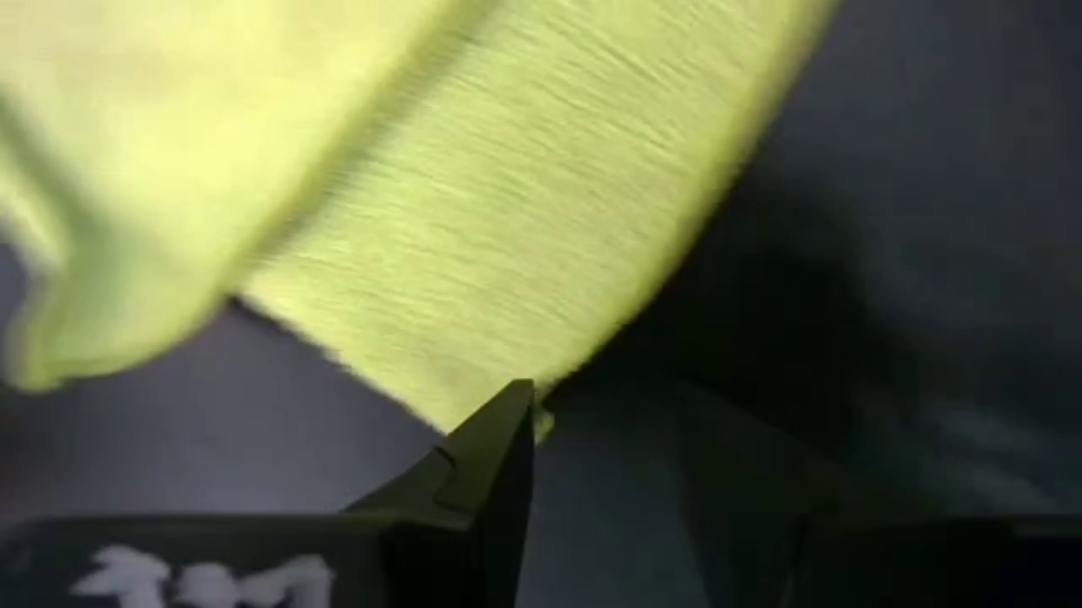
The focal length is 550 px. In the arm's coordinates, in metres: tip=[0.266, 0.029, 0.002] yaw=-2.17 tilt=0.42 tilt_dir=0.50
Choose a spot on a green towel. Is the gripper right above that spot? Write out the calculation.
Green towel: at (491, 235)
Where the gripper would land: (602, 392)
Error right in the image ≈ -0.024 m
Error up in the image ≈ 0.032 m
Image right, in the arm's axes = (cos(yaw), sin(yaw)) = (cos(-2.17), sin(-2.17)) = (-0.564, -0.826)
Image up, in the arm's axes = (-sin(yaw), cos(yaw)) = (0.826, -0.564)
Move = error right × image right + error up × image up = -0.024 × (-0.564, -0.826) + 0.032 × (0.826, -0.564) = (0.040, 0.002) m
New position = tip + move = (0.266, 0.029) + (0.040, 0.002) = (0.306, 0.031) m
Length of the move = √(0.040² + 0.002²) = 0.040 m
Lined up (within 0.02 m)? 0.040 ≥ 0.02, so no
